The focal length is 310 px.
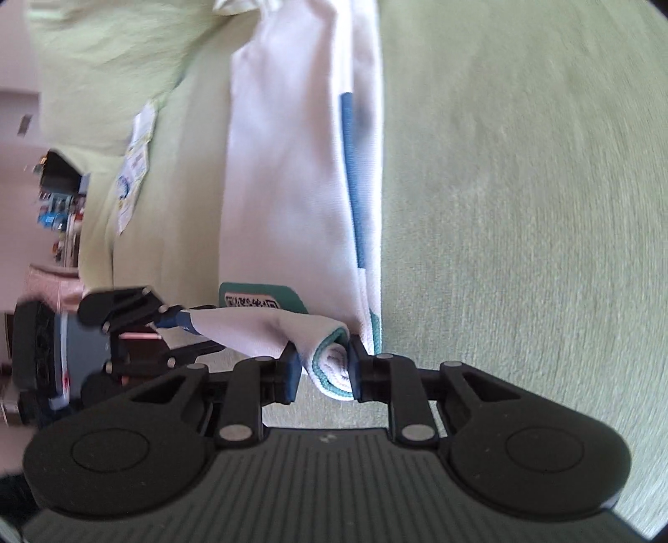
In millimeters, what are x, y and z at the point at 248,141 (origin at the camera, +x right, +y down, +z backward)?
(-62, -99, -233)

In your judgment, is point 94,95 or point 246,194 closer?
point 246,194

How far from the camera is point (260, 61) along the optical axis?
22.8cm

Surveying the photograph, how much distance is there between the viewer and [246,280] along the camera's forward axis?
215mm

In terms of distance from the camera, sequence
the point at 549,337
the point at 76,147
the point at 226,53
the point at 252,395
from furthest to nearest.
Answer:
the point at 76,147 > the point at 226,53 > the point at 549,337 > the point at 252,395

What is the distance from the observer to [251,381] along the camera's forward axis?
7.8cm

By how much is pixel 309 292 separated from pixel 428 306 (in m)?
0.067

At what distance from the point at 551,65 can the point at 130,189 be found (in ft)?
2.647

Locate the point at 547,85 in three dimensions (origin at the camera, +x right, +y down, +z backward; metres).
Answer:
(0.094, -0.076, -0.091)

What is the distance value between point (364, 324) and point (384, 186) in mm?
67

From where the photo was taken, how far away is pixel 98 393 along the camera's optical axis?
205mm

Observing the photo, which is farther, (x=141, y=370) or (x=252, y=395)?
(x=141, y=370)

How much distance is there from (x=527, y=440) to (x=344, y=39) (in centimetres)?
22.2

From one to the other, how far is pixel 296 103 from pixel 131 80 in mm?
621

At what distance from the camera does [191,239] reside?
32.7cm

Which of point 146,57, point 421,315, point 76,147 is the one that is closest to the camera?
point 421,315

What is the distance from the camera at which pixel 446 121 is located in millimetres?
126

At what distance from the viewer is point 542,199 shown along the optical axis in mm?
97

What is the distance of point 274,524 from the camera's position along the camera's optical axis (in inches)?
1.32

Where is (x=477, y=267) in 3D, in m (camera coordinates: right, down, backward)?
(0.061, 0.001, -0.116)

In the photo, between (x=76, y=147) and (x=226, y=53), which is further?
(x=76, y=147)

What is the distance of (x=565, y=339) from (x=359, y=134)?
13.8 cm

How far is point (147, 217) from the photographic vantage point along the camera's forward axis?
0.546 metres
